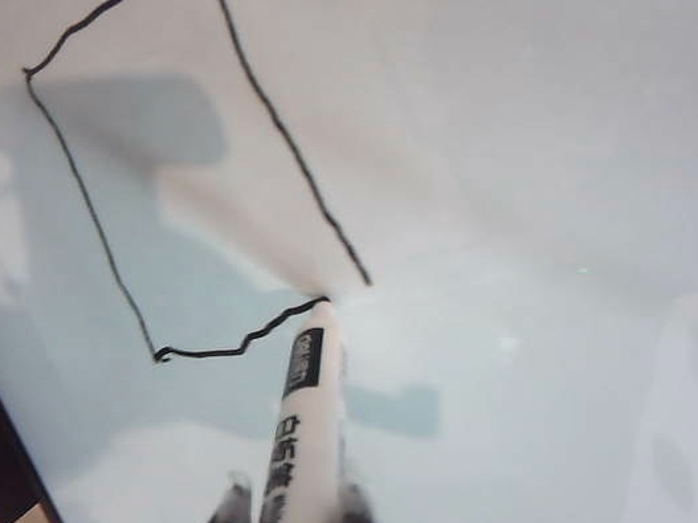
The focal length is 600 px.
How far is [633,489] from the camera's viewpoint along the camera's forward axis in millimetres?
152

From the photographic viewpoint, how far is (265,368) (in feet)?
0.716

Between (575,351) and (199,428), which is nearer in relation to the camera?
(575,351)

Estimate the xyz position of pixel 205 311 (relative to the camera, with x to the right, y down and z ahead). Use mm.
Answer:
(-54, 19, 227)

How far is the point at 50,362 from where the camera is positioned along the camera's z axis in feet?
1.017

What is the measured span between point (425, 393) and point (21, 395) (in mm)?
264

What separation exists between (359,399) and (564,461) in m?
0.065

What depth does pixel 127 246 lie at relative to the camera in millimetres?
241

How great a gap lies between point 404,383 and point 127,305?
0.435ft

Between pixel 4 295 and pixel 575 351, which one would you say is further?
pixel 4 295

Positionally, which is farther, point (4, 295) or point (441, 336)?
point (4, 295)

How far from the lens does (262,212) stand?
0.635 feet

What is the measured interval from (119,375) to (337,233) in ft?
0.503

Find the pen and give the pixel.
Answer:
(305, 409)

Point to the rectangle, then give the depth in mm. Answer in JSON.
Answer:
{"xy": [278, 125], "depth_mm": 178}

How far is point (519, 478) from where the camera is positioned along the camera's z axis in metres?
0.171

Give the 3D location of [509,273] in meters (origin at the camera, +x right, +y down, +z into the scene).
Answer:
(0.040, 0.003, 0.152)

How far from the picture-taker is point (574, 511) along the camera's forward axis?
0.539ft

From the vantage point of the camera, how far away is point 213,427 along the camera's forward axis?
24.9 cm
